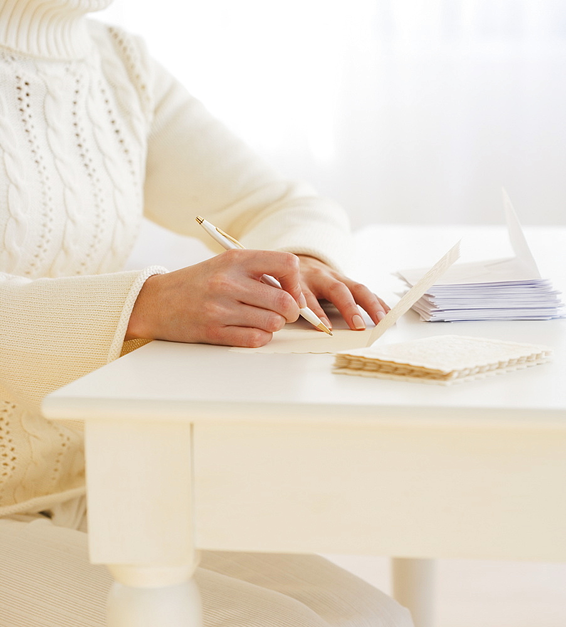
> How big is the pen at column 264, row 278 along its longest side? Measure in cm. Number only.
13.6
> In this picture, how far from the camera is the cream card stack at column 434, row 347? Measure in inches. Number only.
29.5
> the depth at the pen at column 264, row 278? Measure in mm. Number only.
850
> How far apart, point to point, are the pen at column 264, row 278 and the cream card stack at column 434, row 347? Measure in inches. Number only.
6.2
